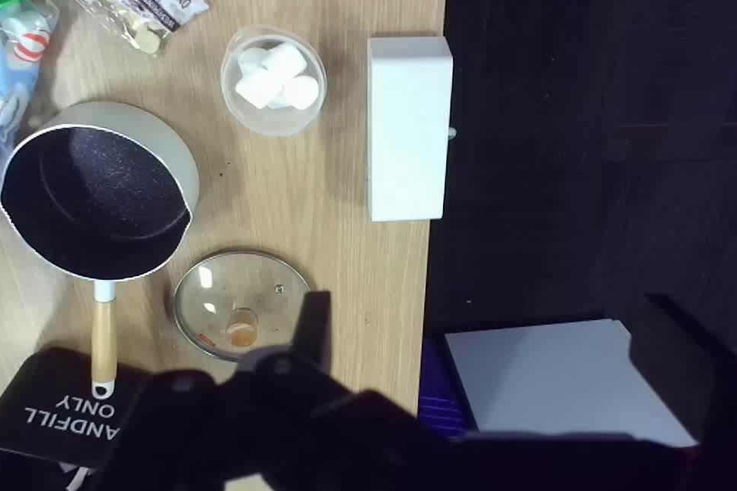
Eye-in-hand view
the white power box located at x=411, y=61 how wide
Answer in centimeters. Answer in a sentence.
The estimated width of the white power box located at x=411, y=61 is 8.0 cm.
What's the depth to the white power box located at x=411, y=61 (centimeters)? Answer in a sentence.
In this image, the depth of the white power box located at x=411, y=61 is roughly 51.3 cm.
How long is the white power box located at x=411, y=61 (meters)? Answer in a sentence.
End to end, the white power box located at x=411, y=61 spans about 0.182 m.
